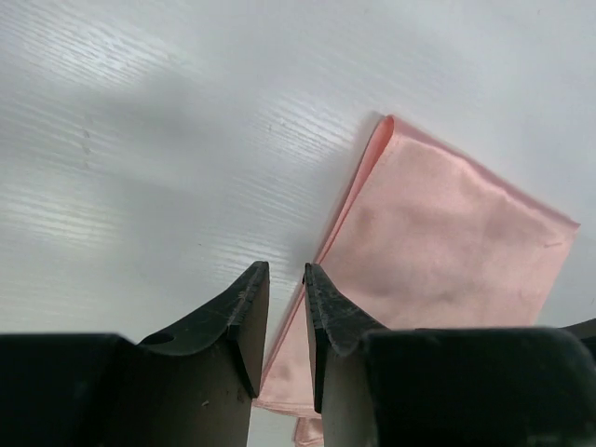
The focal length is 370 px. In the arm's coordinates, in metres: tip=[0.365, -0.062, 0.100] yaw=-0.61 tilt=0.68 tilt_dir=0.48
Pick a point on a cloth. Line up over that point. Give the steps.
Cloth: pixel (435, 244)
Where the gripper would land: (240, 214)
Offset right in the picture: about 0.155 m
Offset up in the picture: about -0.040 m
Picture right, in the arm's axes = (cos(yaw), sin(yaw)) = (cos(-0.61), sin(-0.61)) = (0.820, -0.573)
Picture up, in the arm's axes = (-sin(yaw), cos(yaw)) = (0.573, 0.820)
Move = offset right * picture right + offset up * picture up = 0.155 * (0.820, -0.573) + (-0.040) * (0.573, 0.820) = (0.104, -0.122) m
Goal = tip + move = (0.365, -0.062) + (0.104, -0.122) = (0.469, -0.184) m
Distance to move = sqrt(0.104^2 + (-0.122)^2) = 0.160 m
Lined up before the move (within 0.02 m)? 0.160 >= 0.02, so no
